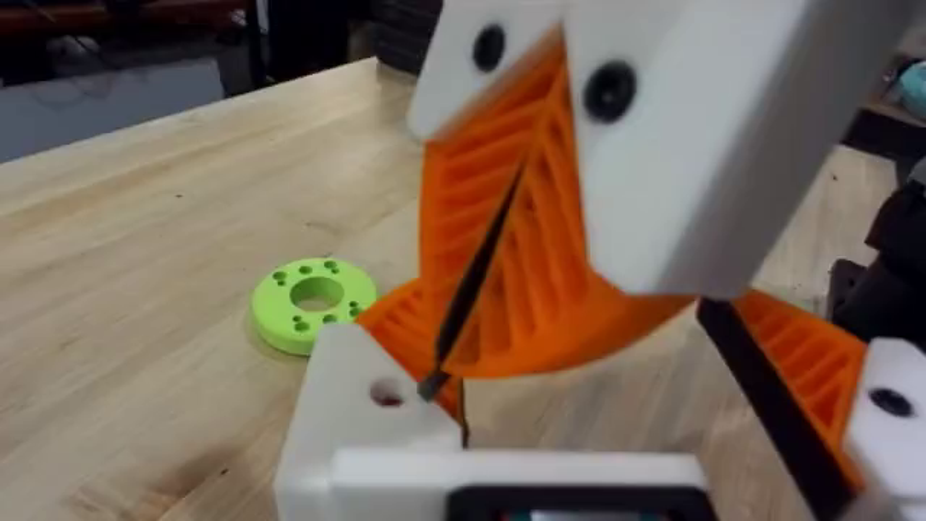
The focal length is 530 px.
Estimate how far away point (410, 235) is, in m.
0.493
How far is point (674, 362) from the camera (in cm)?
40.6
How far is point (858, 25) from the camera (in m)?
0.087
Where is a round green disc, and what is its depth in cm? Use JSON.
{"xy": [316, 291], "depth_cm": 40.4}
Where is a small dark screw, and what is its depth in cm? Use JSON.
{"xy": [609, 93], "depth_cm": 10.5}
